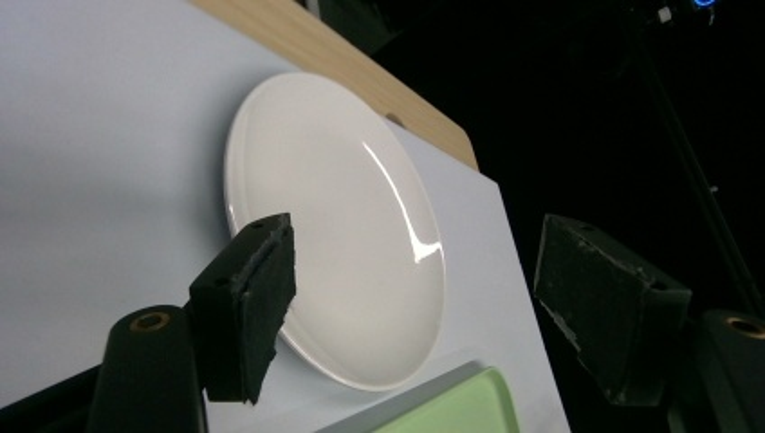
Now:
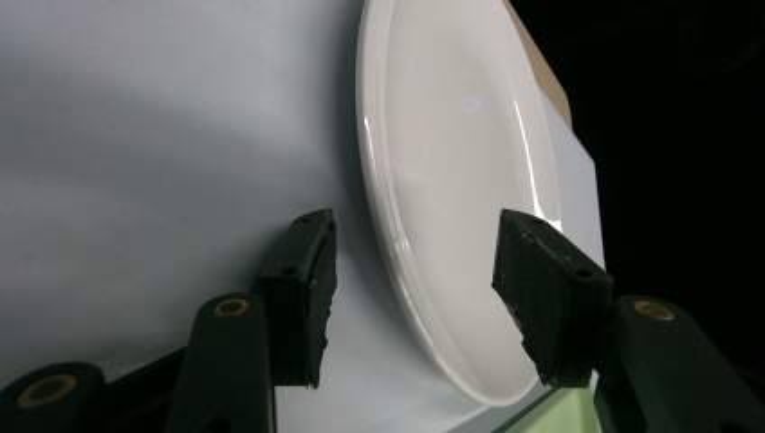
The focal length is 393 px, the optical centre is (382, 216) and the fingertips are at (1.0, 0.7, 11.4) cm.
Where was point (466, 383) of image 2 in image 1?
[348, 377]
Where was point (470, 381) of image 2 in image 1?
[347, 376]
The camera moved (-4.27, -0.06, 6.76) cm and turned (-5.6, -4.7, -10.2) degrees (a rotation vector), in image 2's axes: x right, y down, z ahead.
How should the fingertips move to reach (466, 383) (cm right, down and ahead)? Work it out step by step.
In image 1: (348, 377)
Lens distortion: small
Without the rotation = (348, 377) rotated by (5.6, 4.7, 10.2) degrees = (357, 328)
Parallax in x = 357 - 466 = -109 px
Pixels from centre = 357 - 382 = -25 px
Depth = (focal length · move right - pixels from centre · move ahead) / parallax = (393 · (-4.27) - (-25) · 6.76) / (-109) = (-1678.11 - (-169)) / (-109) = -1509.11 / (-109) = 13.8 cm
Right of the camera = (x - centre x) · depth / focal length = (466 - 382) · 13.8 / 393 = 2.9 cm
Down from the camera = (y - centre y) · depth / focal length = (383 - 216) · 13.8 / 393 = 5.9 cm
Offset = (right, down, depth) - fingertips = (2.9, 5.9, 13.8) - (1.0, 0.7, 11.4) = (1.9, 5.2, 2.4) cm
Between the fingers? no
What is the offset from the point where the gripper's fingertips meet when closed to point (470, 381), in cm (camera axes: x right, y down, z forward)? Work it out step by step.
In image 1: (347, 376)
Lens distortion: small
Without the rotation = (347, 376) rotated by (5.6, 4.7, 10.2) degrees = (356, 327)
Parallax in x = 356 - 470 = -114 px
Pixels from centre = 356 - 382 = -26 px
Depth = (focal length · move right - pixels from centre · move ahead) / parallax = (393 · (-4.27) - (-26) · 6.76) / (-114) = (-1678.11 - (-175.76)) / (-114) = -1502.35 / (-114) = 13.2 cm
Right of the camera = (x - centre x) · depth / focal length = (470 - 382) · 13.2 / 393 = 3.0 cm
Down from the camera = (y - centre y) · depth / focal length = (381 - 216) · 13.2 / 393 = 5.5 cm
Offset = (right, down, depth) - fingertips = (3.0, 5.5, 13.2) - (1.0, 0.7, 11.4) = (2.0, 4.8, 1.8) cm
Between the fingers? no
